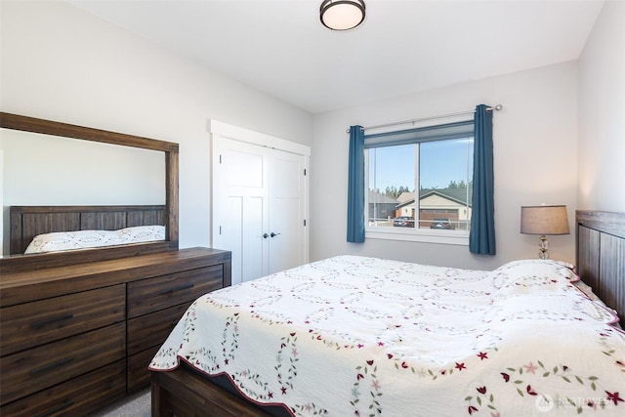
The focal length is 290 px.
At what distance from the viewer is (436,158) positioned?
348cm

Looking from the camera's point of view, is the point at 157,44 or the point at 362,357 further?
the point at 157,44

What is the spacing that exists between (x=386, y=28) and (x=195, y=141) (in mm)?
1958

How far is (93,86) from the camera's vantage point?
2.12 m

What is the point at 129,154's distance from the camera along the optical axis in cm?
233

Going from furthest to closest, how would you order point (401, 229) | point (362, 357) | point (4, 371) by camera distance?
point (401, 229) → point (4, 371) → point (362, 357)

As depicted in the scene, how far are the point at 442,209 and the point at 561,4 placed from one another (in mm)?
2061

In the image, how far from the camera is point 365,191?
3.97 metres

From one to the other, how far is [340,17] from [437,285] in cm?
189

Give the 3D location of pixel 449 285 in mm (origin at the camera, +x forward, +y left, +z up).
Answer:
(1976, -950, -534)

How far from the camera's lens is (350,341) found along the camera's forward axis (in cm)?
114

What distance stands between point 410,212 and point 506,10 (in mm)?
2191

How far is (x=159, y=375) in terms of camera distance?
1536 mm

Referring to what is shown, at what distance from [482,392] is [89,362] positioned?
2051 millimetres

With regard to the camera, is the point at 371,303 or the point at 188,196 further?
the point at 188,196

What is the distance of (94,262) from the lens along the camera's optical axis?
2.02 meters

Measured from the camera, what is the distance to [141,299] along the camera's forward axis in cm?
192

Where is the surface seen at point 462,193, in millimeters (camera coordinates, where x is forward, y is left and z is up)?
(3330, -1749, 171)

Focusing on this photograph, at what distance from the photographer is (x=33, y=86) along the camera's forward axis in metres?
1.86

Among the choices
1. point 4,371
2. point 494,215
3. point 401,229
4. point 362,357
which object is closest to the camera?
point 362,357

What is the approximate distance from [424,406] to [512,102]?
3196mm

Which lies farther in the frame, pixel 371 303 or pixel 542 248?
pixel 542 248

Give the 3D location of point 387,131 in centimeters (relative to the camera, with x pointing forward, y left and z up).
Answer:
(373, -98, 101)
